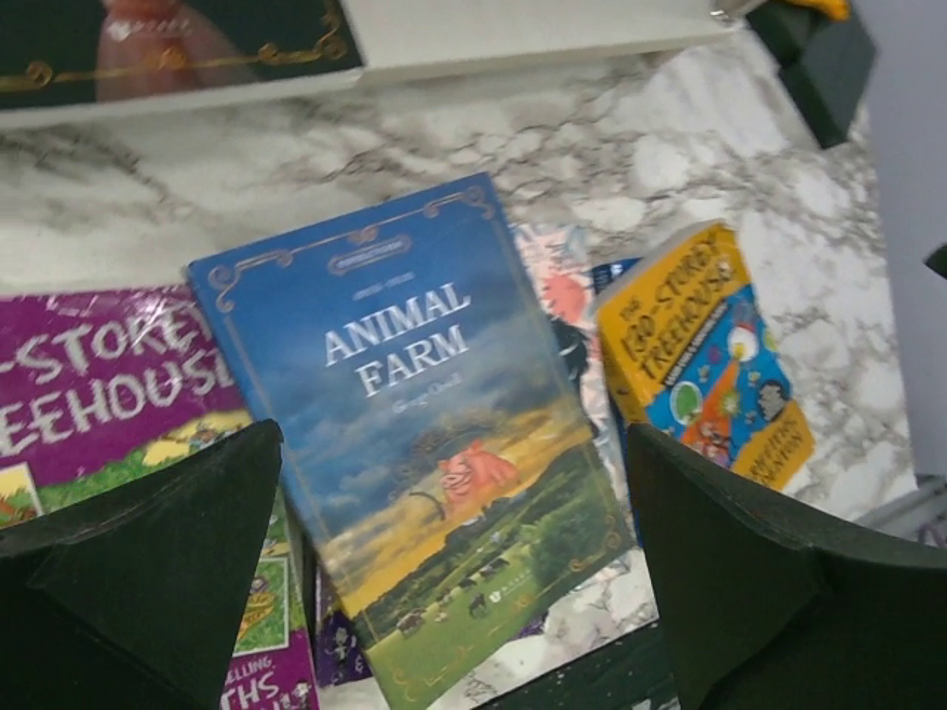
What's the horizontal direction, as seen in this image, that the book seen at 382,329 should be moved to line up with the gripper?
right
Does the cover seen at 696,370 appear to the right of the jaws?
Yes.
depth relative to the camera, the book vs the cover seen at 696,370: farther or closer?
closer
